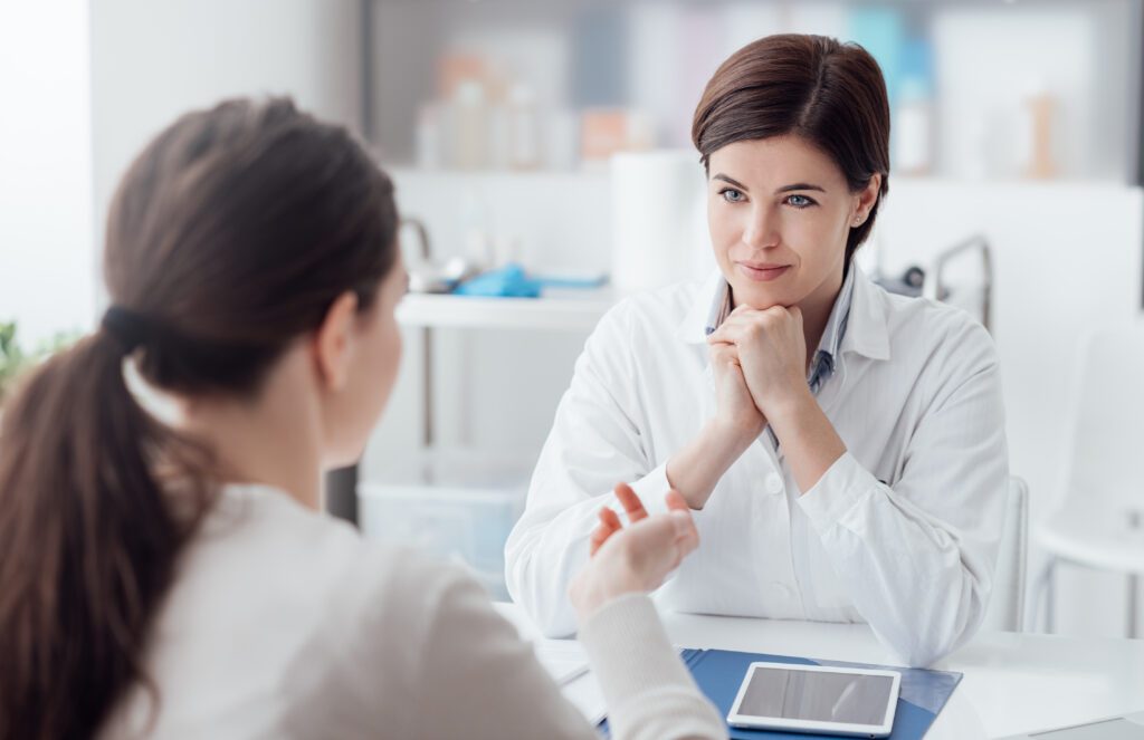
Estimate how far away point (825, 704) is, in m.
2.613
